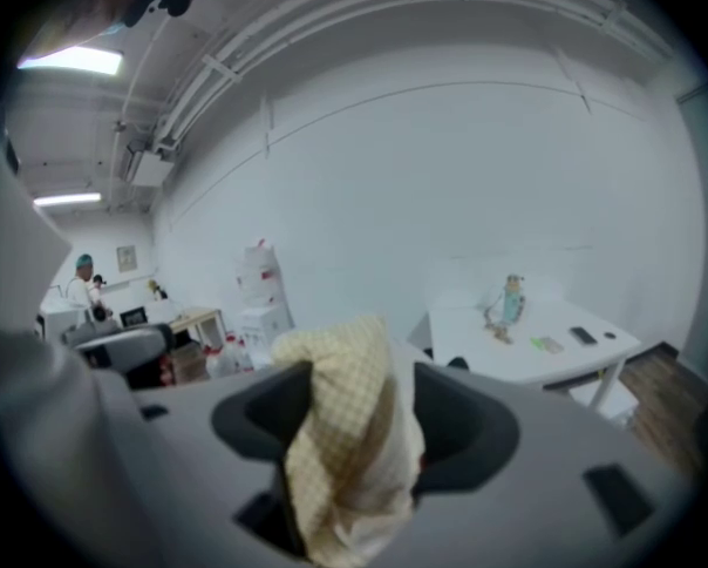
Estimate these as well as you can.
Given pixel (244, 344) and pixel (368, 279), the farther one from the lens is pixel (244, 344).
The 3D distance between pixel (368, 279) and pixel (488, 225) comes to 77.3 cm.
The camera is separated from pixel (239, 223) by 143.7 cm.
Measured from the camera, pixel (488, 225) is 79.2 cm away.
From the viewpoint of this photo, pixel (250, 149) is 122.9 cm away.
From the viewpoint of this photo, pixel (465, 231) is 84.5 cm away.
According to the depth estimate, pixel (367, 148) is 91.7 cm from the camera.
